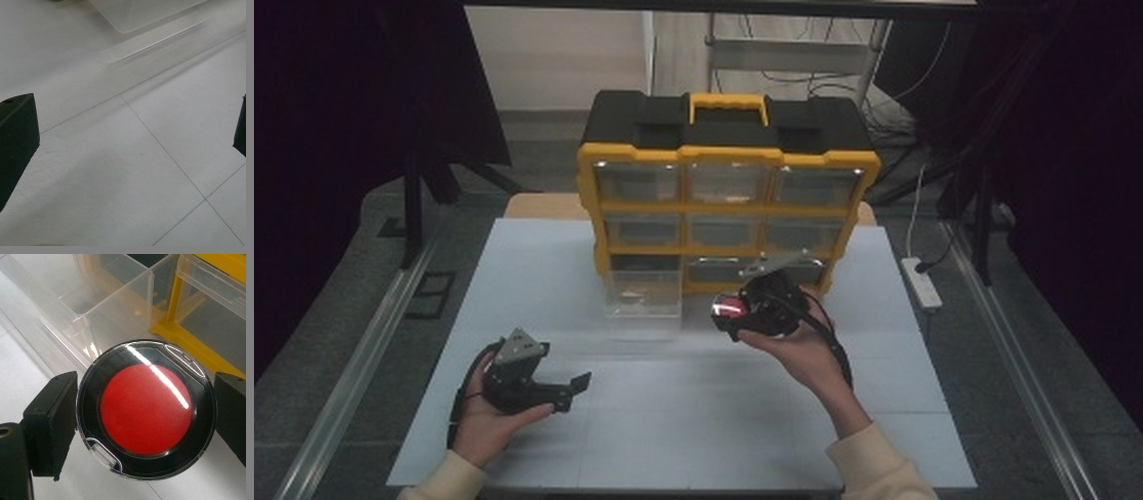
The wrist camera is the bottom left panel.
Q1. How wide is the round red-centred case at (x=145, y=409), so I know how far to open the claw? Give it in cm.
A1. 5.1 centimetres.

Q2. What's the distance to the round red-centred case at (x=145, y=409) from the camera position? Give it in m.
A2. 0.082 metres.

